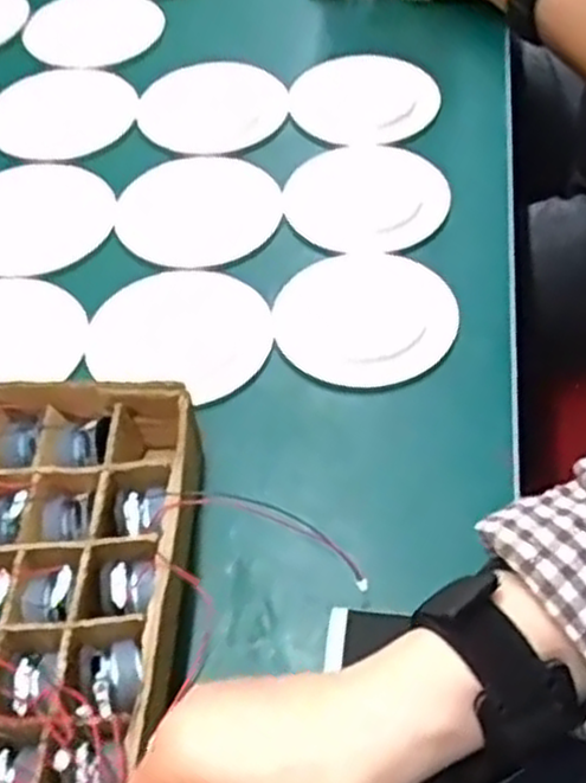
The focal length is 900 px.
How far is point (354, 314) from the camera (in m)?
0.508
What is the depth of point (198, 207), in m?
0.565
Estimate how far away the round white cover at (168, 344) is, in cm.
50.8
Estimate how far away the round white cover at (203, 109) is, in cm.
62.1
